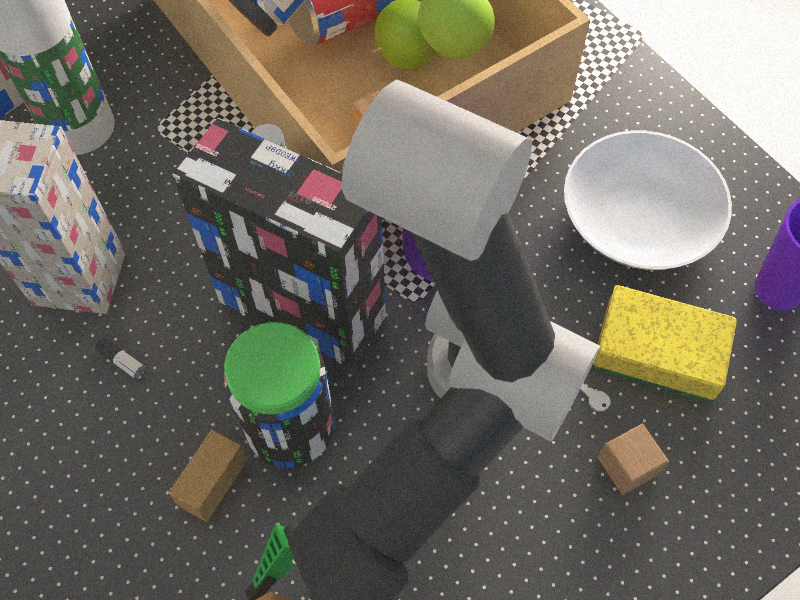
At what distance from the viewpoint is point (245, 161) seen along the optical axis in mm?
726

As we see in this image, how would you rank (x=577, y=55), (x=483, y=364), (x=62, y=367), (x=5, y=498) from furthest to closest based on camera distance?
1. (x=577, y=55)
2. (x=62, y=367)
3. (x=5, y=498)
4. (x=483, y=364)

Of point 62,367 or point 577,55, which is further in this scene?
point 577,55

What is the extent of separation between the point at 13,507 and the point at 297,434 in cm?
26.7

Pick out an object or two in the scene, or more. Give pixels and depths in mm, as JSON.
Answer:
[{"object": "box", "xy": [53, 222], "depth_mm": 765}, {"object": "sponge", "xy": [665, 343], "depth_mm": 845}]

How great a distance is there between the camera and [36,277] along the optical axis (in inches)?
33.53

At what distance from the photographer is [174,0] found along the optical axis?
3.315 feet

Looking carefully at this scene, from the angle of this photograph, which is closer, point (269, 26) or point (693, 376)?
point (693, 376)

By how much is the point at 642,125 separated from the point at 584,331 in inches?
10.20

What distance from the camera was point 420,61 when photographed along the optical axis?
1.006 meters

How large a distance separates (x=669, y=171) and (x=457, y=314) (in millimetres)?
528

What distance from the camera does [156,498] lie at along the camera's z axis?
0.819 metres

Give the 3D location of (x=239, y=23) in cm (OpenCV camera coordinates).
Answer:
(-18.3, -31.5, 107.3)

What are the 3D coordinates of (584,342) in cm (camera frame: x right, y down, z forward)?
(10.9, 2.5, 55.8)

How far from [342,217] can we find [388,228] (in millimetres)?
247

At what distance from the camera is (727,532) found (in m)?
0.803

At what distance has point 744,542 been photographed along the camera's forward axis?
799 millimetres

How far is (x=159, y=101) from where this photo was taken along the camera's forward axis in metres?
1.025
